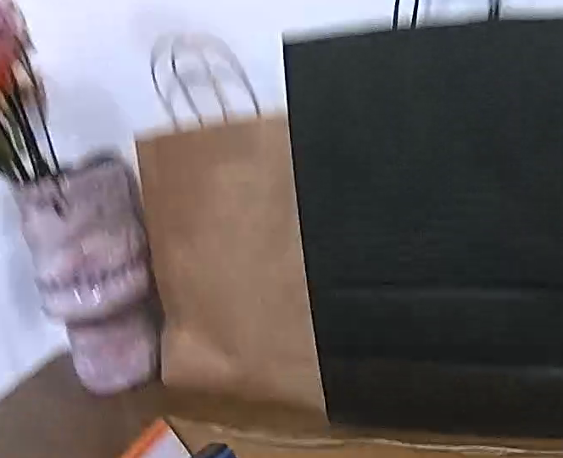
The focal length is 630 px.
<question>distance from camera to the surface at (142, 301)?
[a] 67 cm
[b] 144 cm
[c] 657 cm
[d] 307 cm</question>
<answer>[a]</answer>
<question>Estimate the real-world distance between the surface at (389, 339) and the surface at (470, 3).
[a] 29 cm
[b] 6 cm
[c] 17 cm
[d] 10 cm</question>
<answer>[a]</answer>
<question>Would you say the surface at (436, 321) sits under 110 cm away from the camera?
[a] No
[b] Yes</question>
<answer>[b]</answer>
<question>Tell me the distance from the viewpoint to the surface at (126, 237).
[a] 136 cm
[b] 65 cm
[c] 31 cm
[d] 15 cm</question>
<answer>[b]</answer>
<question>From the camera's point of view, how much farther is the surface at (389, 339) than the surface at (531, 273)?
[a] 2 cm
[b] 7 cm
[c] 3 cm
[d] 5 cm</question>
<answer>[b]</answer>
